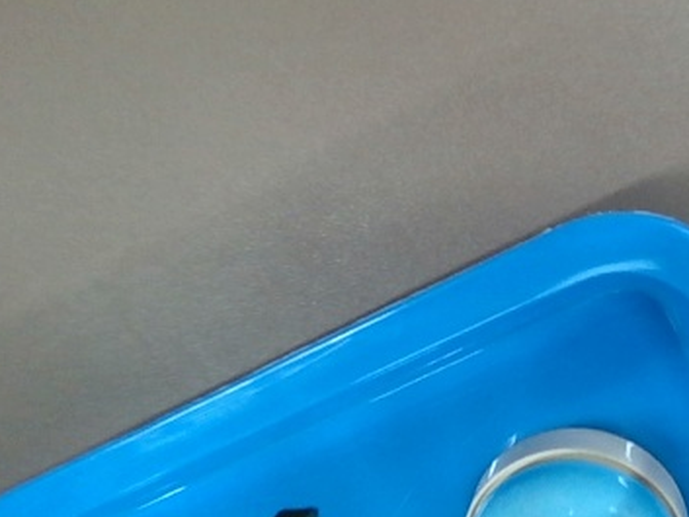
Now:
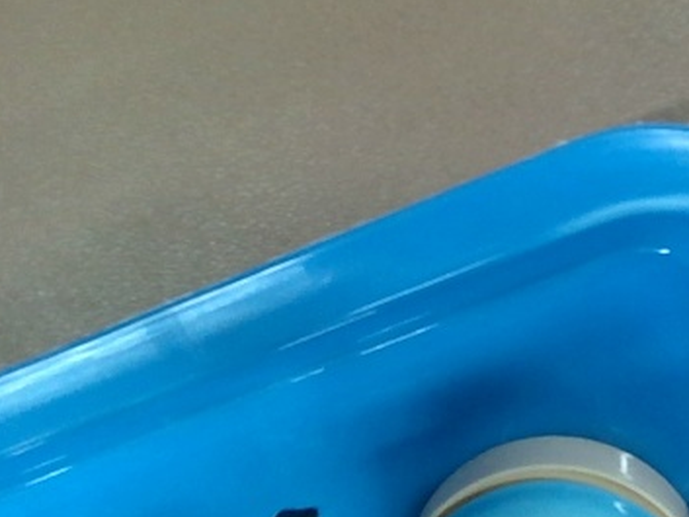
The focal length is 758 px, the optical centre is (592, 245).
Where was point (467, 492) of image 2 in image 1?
[508, 470]
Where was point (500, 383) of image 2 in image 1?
[527, 390]
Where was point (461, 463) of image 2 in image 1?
[504, 450]
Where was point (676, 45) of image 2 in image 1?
[635, 137]
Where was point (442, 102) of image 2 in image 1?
[468, 190]
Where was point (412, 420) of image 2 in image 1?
[466, 420]
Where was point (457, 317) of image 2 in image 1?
[492, 344]
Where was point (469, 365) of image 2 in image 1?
[503, 379]
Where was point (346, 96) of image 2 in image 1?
[399, 191]
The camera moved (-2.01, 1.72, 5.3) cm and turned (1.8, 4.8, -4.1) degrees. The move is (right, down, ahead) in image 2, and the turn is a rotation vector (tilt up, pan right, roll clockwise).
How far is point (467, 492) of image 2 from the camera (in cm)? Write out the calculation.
Same point in image 1: (508, 470)
Lens distortion: small
With the camera's turn undone = (508, 470) rotated by (-1.8, -4.8, 4.1) degrees = (425, 490)
Shift in x = 425 − 467 = -42 px
Pixels from centre = 425 − 592 = -167 px
Depth = (focal length × move right − pixels from centre × move ahead) / shift = (758 × (-2.01) − (-167) × 5.3) / (-42) = (-1523.58 − (-885.1)) / (-42) = -638.48 / (-42) = 15.2 cm
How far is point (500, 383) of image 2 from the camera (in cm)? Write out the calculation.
Same point in image 1: (527, 390)
Lens distortion: small
With the camera's turn undone = (527, 390) rotated by (-1.8, -4.8, 4.1) degrees = (451, 409)
Shift in x = 451 − 500 = -49 px
Pixels from centre = 451 − 592 = -141 px
Depth = (focal length × move right − pixels from centre × move ahead) / shift = (758 × (-2.01) − (-141) × 5.3) / (-49) = (-1523.58 − (-747.3)) / (-49) = -776.28 / (-49) = 15.8 cm
